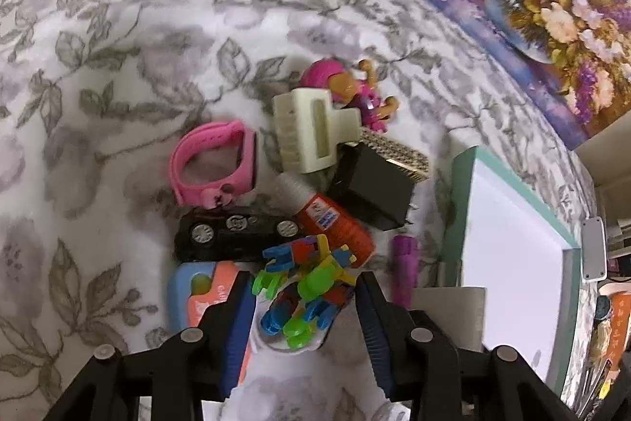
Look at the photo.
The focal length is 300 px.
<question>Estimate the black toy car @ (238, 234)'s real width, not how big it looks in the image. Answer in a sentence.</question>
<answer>The real-world width of the black toy car @ (238, 234) is close to 2.8 cm.</answer>
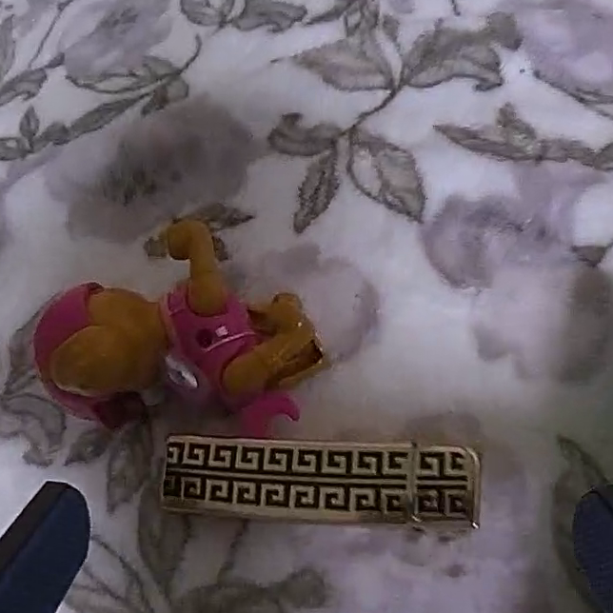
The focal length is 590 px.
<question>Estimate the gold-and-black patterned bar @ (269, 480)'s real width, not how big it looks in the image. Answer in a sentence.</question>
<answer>The real-world width of the gold-and-black patterned bar @ (269, 480) is close to 1.9 cm.</answer>
